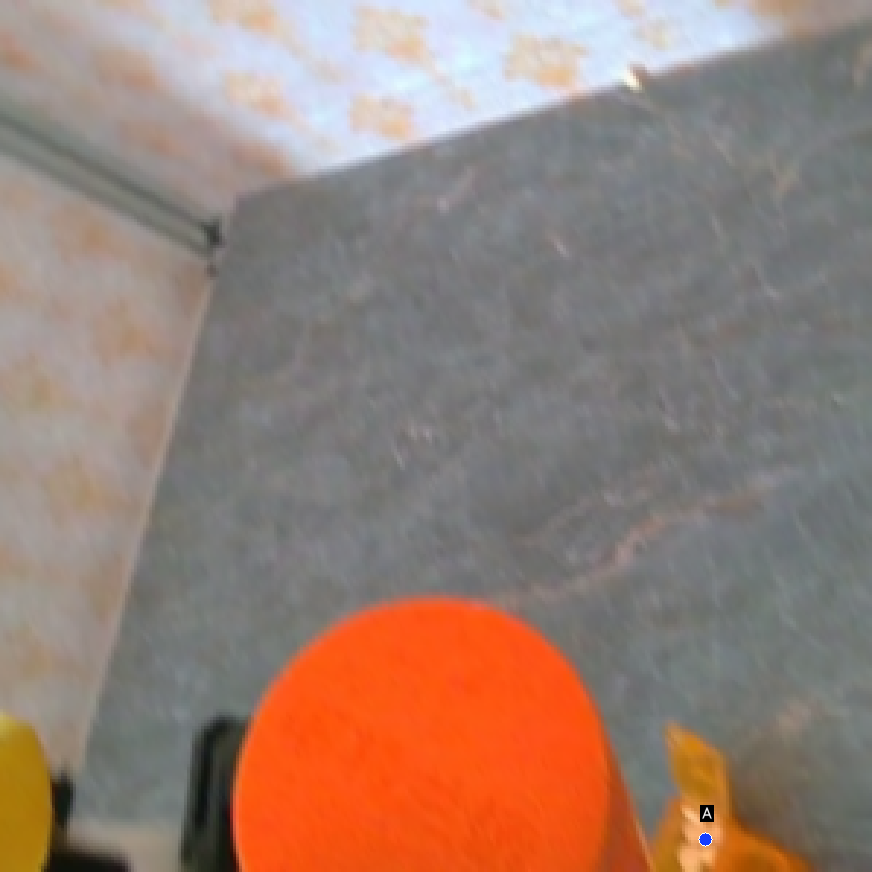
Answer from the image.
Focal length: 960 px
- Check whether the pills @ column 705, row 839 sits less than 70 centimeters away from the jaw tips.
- yes
